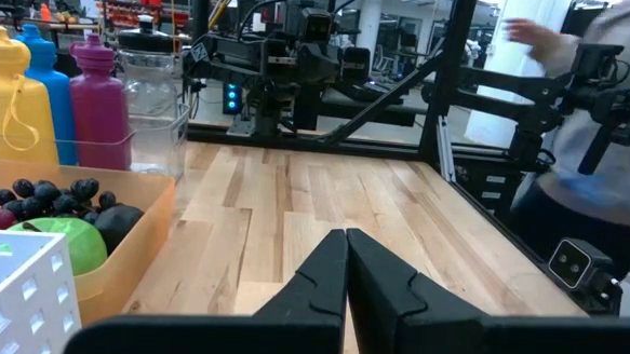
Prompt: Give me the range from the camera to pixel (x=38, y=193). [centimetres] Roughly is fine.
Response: around 35 cm

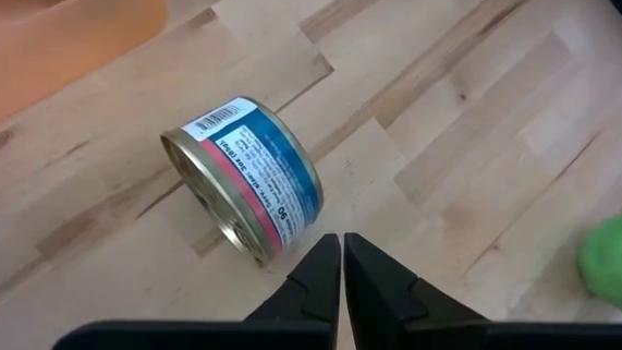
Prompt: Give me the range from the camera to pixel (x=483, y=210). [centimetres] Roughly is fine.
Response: around 27 cm

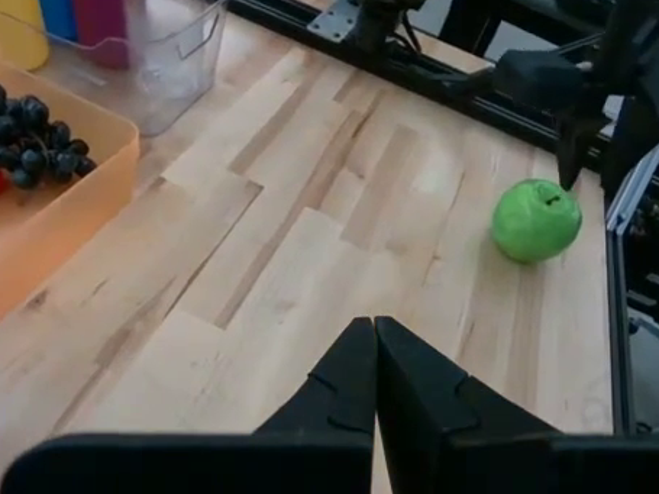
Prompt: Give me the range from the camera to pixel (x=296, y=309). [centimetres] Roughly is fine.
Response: around 38 cm

